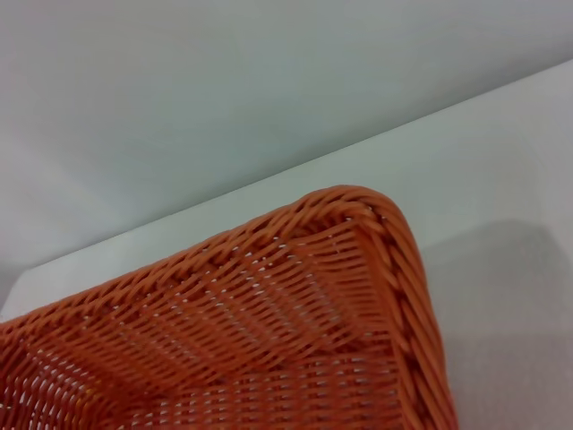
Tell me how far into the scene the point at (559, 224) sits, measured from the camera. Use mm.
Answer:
Roughly 297 millimetres.
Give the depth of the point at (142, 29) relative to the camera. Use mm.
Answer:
Roughly 392 millimetres.
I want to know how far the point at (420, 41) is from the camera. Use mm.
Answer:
Roughly 372 millimetres.
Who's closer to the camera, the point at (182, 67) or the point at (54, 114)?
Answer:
The point at (182, 67).
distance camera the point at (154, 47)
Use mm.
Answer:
Roughly 405 millimetres.
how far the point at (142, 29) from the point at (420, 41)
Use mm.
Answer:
Roughly 196 millimetres.
